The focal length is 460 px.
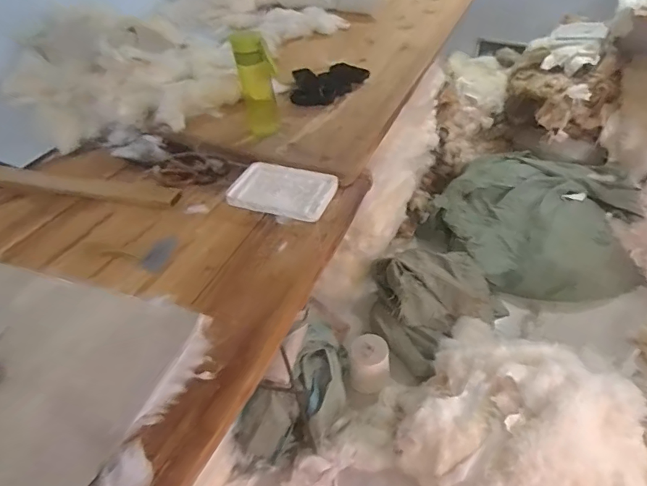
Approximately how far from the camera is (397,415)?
1472mm

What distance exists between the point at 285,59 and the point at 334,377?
968mm

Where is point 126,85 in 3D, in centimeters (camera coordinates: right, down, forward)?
(-43.6, -35.9, 113.2)

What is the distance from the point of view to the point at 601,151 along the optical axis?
2208 millimetres

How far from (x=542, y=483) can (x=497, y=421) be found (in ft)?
0.56

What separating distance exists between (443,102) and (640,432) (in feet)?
5.13

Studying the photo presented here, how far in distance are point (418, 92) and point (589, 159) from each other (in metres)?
1.13

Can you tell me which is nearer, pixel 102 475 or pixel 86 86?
pixel 102 475

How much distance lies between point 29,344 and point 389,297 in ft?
3.88

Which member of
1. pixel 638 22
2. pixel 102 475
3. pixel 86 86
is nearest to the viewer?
pixel 102 475

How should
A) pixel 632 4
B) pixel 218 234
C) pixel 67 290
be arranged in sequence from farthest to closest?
1. pixel 632 4
2. pixel 218 234
3. pixel 67 290

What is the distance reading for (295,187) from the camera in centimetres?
91.7

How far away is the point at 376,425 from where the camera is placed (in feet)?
4.88

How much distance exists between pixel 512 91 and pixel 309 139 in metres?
1.84

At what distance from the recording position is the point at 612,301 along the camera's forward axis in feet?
5.31

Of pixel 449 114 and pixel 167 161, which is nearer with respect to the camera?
pixel 167 161

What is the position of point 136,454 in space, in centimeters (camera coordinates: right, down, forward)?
(-20.3, 23.8, 55.8)

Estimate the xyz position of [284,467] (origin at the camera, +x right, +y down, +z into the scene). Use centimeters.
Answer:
(-10.0, 65.2, 137.3)

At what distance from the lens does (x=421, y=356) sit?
62.92 inches

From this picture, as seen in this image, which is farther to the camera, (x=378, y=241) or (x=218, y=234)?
(x=378, y=241)

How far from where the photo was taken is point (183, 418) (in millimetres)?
606

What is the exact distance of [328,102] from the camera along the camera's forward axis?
112.7 centimetres

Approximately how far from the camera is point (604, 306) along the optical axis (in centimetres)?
162.3
